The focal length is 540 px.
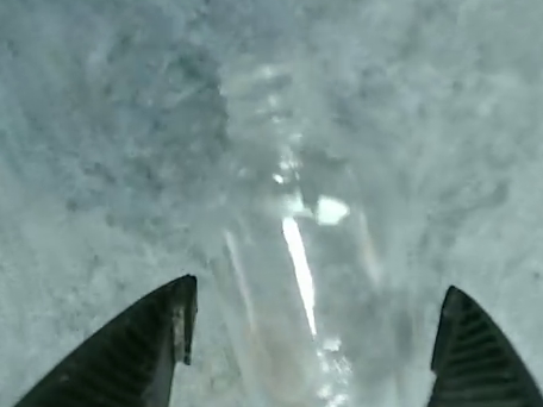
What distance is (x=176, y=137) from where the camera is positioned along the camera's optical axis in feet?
0.42

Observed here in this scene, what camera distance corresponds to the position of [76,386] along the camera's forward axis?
9.1cm

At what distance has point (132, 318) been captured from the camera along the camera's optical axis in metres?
0.11

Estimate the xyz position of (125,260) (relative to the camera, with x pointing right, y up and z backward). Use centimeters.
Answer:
(-3.8, -1.5, -14.0)

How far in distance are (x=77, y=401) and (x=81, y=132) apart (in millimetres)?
64

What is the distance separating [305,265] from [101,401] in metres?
0.07

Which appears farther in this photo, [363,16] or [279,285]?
[279,285]

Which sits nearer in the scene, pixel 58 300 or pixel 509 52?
pixel 509 52

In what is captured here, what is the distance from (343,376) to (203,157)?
0.08 metres

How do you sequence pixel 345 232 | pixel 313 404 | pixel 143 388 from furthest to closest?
1. pixel 313 404
2. pixel 345 232
3. pixel 143 388

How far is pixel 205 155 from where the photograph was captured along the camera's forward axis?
12.9 cm

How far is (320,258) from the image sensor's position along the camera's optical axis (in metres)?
0.14

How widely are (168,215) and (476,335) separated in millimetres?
75

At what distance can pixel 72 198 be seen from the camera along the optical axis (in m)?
0.13

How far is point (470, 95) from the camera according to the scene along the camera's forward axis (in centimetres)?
12.6

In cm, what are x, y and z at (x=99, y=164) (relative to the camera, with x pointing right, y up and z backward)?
(-4.2, 0.9, -12.9)

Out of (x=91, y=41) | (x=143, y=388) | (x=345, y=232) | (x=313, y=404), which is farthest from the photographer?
(x=313, y=404)

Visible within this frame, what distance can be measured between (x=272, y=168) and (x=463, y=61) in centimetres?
5.0

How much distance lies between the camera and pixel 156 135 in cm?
12.7

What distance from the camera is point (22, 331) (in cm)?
14.7

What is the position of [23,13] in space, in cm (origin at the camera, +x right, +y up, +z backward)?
(-5.4, 4.1, -11.5)

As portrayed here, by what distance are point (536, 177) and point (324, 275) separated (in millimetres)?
57
